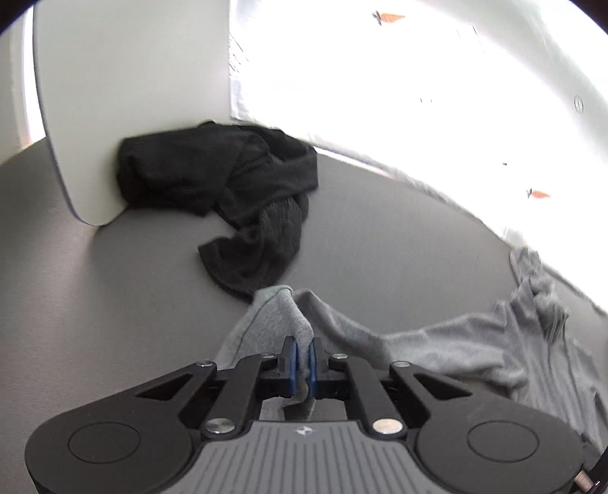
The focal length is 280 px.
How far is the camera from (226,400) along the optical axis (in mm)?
72

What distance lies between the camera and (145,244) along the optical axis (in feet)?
0.952

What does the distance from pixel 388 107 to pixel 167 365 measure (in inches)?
21.88

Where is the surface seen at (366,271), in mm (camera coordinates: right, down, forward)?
(79, -7, 355)

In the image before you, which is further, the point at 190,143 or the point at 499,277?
the point at 499,277

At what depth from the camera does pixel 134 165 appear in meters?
0.273

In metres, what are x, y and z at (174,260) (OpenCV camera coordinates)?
(-0.143, -0.018, 0.288)

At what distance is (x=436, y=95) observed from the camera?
416 mm

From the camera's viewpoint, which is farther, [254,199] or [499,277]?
[499,277]

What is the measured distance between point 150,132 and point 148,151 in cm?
4.1

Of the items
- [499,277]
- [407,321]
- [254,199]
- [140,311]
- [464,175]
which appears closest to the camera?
[140,311]

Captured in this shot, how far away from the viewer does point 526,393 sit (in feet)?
0.868

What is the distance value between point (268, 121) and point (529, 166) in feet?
1.863

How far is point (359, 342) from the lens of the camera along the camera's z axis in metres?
0.232

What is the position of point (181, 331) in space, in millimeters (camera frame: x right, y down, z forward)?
(-113, 51, 240)

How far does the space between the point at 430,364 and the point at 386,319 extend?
7.8cm

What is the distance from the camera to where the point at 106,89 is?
0.647 ft

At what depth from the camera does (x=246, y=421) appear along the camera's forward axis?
6.4 cm

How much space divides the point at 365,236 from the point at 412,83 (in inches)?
12.83

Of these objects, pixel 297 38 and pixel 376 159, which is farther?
pixel 376 159

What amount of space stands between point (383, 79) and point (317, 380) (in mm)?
543

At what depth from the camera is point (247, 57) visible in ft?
1.377

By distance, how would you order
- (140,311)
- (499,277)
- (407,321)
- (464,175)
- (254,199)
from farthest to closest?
(464,175) → (499,277) → (254,199) → (407,321) → (140,311)
